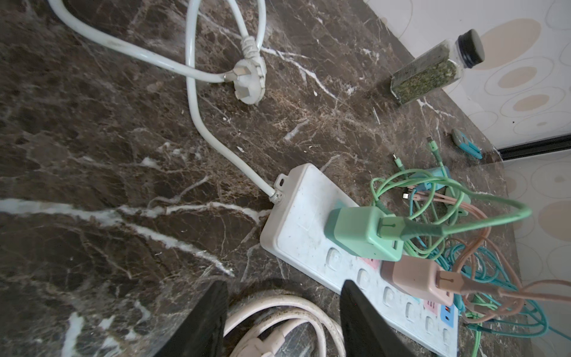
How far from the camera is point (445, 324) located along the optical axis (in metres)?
0.251

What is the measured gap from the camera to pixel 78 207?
119 mm

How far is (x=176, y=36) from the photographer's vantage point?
0.540 feet

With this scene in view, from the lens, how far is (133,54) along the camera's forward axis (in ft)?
0.447

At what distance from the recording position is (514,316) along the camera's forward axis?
463 millimetres

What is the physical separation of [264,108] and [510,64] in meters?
0.590

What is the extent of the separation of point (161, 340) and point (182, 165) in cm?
11.0

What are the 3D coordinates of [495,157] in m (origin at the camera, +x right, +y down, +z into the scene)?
(0.630, -0.058, 0.591)

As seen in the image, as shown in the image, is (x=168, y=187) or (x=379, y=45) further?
(x=379, y=45)

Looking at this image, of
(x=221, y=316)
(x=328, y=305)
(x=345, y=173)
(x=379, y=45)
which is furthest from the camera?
(x=379, y=45)

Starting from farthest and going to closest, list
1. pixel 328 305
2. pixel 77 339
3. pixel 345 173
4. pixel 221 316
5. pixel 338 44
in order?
pixel 338 44, pixel 345 173, pixel 328 305, pixel 77 339, pixel 221 316

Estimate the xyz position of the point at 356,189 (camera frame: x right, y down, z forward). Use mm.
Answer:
(92, 14, 250)

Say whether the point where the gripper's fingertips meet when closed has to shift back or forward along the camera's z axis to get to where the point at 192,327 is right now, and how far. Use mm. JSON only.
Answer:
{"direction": "back", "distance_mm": 28}

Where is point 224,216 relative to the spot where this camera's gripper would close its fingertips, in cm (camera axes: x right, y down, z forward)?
(-4.6, -2.2, 6.7)

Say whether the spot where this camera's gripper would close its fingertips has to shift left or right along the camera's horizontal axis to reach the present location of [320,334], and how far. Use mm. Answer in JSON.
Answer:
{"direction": "right", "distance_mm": 34}

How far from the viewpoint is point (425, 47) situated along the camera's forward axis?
1.409ft

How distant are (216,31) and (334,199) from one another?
18.2 cm

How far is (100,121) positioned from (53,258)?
3.14 inches

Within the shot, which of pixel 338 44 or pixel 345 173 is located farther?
pixel 338 44

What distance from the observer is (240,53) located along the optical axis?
19.4 centimetres

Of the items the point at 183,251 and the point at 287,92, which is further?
the point at 287,92

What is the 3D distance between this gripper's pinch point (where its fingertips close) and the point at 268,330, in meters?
0.095

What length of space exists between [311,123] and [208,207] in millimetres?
141

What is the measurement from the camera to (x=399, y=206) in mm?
293

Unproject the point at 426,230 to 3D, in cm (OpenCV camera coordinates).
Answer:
(8.5, 2.9, 11.8)

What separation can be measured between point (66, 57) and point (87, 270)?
0.410 ft

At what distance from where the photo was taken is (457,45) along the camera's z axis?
10.18 inches
